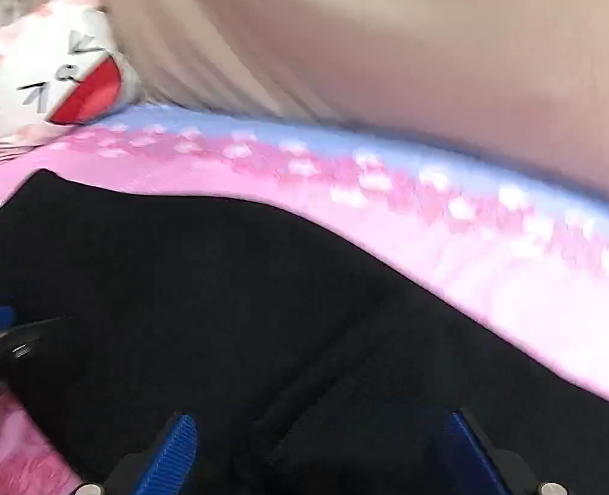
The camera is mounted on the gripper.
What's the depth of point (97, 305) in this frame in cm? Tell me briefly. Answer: Roughly 23.0 cm.
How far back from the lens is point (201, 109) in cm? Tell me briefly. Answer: Approximately 66.7 cm.
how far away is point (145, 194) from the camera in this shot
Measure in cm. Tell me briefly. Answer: About 36.1 cm.
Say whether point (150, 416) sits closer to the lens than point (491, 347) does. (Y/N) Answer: Y.
